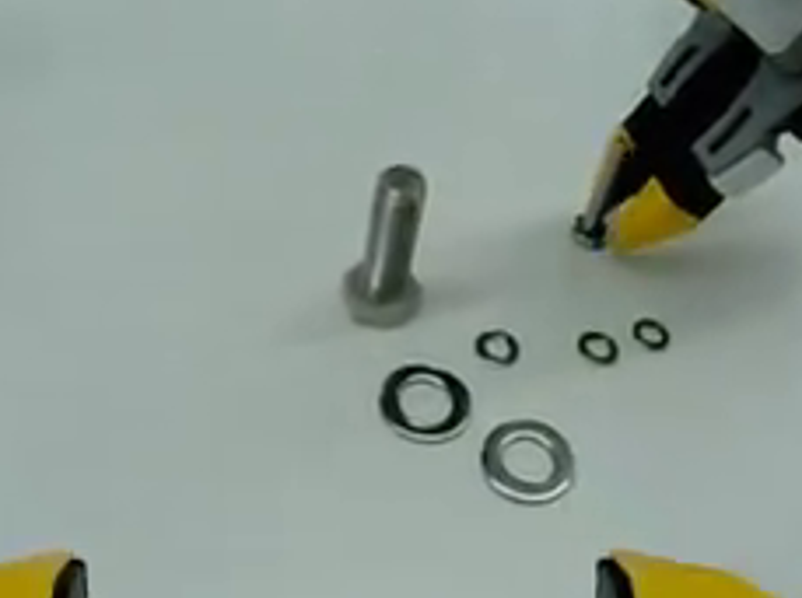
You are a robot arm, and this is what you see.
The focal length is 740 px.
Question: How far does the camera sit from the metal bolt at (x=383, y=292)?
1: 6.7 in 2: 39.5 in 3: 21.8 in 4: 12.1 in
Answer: 4

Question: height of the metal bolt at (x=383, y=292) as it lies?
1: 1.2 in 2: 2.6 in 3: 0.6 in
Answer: 2

